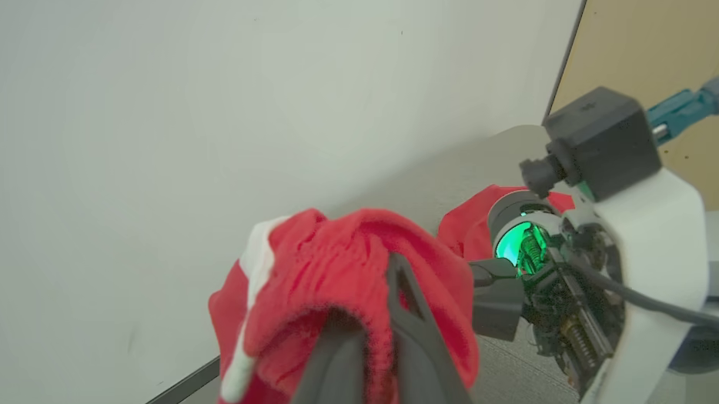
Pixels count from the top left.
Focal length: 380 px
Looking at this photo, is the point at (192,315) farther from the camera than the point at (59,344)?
Yes
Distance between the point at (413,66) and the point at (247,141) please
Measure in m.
0.416 m
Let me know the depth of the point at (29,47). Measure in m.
0.342 m
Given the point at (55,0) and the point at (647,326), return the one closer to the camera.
The point at (647,326)
